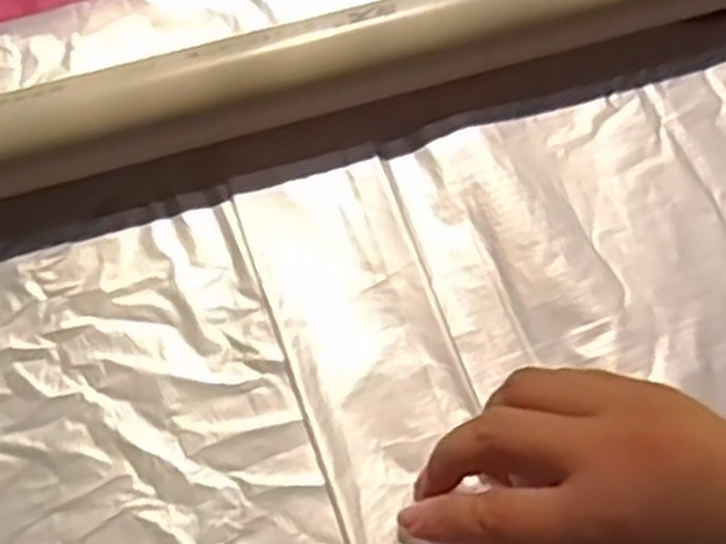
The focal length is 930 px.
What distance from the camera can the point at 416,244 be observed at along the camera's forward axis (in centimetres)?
36.5

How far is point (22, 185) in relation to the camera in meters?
0.349

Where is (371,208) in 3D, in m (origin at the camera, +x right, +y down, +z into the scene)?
(0.003, -0.025, 0.369)

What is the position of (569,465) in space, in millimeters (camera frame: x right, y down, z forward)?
(61, 57, 283)

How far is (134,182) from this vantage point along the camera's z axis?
36.8 cm

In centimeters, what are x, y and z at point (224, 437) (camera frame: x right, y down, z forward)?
(-5.0, 5.9, 34.3)

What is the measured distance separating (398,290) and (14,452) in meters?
0.152

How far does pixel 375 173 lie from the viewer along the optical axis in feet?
1.224

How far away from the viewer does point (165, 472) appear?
33.9 centimetres

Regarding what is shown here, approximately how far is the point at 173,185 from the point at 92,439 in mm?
102

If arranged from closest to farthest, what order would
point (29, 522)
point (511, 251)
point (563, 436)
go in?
1. point (563, 436)
2. point (29, 522)
3. point (511, 251)

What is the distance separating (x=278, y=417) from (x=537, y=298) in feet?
0.352

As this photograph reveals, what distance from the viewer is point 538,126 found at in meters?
0.384

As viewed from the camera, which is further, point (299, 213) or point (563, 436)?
point (299, 213)

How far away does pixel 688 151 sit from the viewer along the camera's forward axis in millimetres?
381

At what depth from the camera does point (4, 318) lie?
356mm

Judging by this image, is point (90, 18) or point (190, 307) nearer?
point (190, 307)

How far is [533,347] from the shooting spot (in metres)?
0.353

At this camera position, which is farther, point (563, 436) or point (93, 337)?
point (93, 337)

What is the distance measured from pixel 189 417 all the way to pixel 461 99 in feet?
0.543

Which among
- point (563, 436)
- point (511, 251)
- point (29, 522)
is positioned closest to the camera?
point (563, 436)

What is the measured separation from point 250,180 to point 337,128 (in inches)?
1.62

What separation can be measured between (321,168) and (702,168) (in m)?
0.154
